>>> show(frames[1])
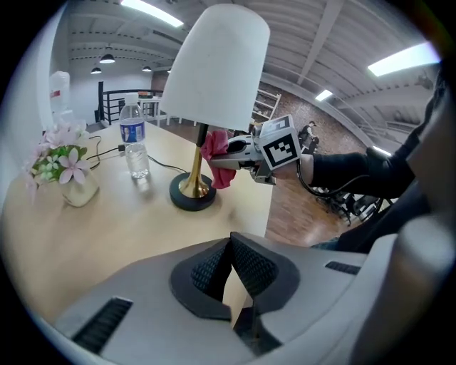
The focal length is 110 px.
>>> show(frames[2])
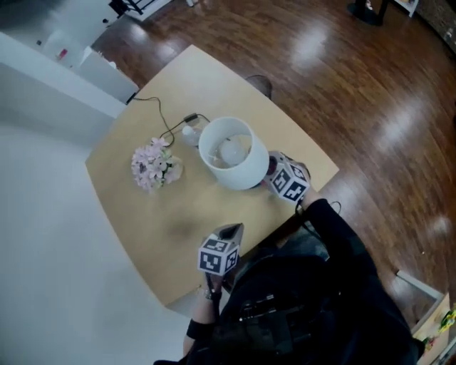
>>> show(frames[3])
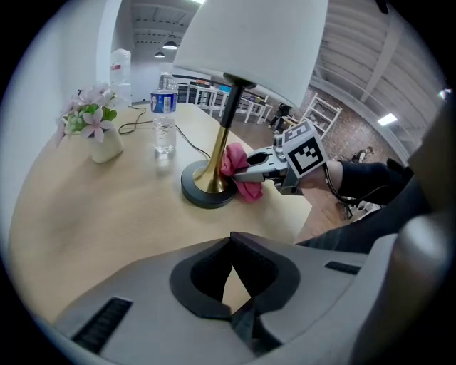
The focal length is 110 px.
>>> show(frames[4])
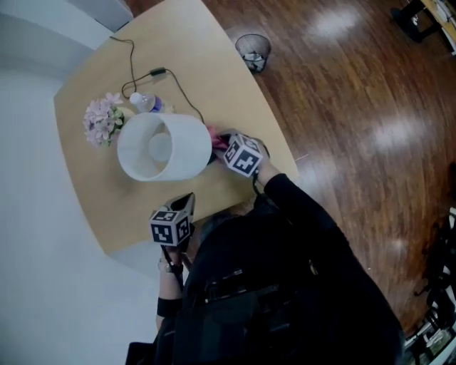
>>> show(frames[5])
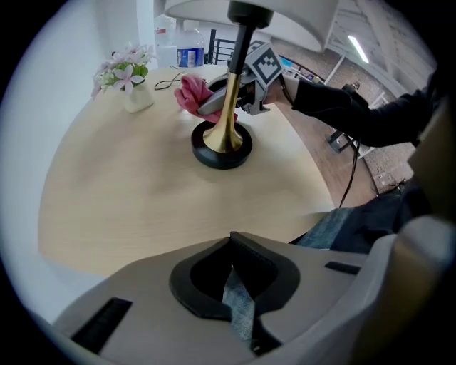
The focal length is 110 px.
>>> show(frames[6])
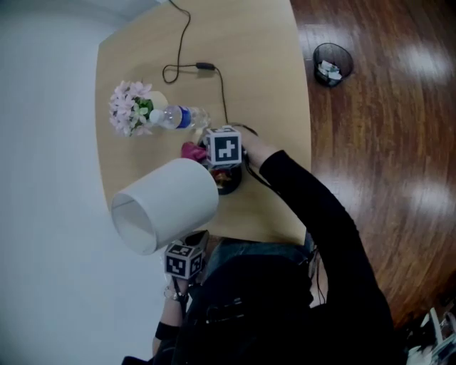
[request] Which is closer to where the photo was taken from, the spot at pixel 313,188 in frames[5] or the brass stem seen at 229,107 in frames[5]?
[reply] brass stem seen at 229,107 in frames[5]
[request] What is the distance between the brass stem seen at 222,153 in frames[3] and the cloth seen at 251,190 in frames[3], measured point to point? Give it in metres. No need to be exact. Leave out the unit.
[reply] 0.1
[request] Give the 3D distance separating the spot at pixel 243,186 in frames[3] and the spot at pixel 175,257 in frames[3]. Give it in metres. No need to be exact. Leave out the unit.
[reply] 0.2
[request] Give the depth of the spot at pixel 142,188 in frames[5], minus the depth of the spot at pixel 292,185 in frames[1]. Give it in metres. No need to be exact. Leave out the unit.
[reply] -2.1
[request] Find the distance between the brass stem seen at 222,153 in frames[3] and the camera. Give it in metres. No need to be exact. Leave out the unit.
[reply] 0.2
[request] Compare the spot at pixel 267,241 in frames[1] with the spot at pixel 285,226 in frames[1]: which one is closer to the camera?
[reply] spot at pixel 267,241 in frames[1]
